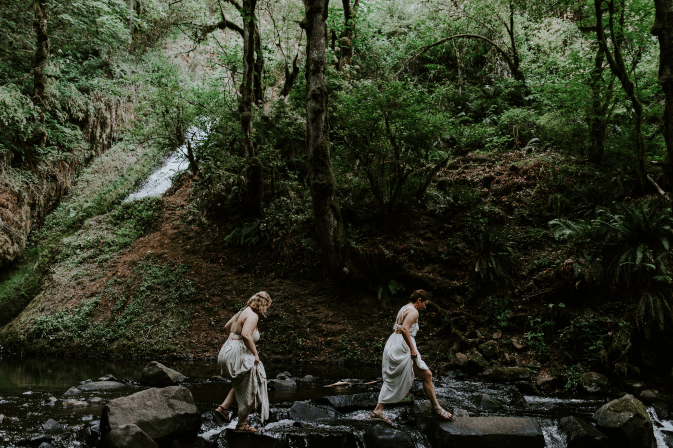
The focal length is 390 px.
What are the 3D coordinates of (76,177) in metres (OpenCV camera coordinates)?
(-12.32, -2.18, 18.50)

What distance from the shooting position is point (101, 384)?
23.6ft

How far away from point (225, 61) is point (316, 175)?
9.08m

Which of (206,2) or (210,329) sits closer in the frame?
(210,329)

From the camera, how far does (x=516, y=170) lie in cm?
1406

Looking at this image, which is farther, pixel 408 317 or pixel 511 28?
pixel 511 28

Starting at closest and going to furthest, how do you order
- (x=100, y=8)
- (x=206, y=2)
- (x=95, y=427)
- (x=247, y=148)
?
(x=95, y=427)
(x=247, y=148)
(x=100, y=8)
(x=206, y=2)

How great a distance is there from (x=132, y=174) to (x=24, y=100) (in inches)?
226

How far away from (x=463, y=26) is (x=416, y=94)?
36.9 feet

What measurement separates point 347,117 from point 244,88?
3.91 meters

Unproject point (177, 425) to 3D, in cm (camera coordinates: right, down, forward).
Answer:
(-193, 244, 473)

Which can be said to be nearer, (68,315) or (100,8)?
(68,315)

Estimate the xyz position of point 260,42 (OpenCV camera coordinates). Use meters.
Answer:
(-2.97, -7.12, 15.32)

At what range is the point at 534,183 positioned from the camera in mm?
13195

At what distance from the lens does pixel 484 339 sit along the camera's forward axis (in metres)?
9.02

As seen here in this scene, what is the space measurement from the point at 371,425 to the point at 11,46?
2007 cm

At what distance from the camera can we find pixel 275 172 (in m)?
14.5

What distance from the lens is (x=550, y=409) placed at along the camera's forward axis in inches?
239

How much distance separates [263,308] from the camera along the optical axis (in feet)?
16.7

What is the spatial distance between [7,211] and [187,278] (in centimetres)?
822

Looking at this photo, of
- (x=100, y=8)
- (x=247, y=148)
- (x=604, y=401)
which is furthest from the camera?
(x=100, y=8)

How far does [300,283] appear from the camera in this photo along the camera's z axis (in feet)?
39.1

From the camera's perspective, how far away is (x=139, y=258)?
13641 mm
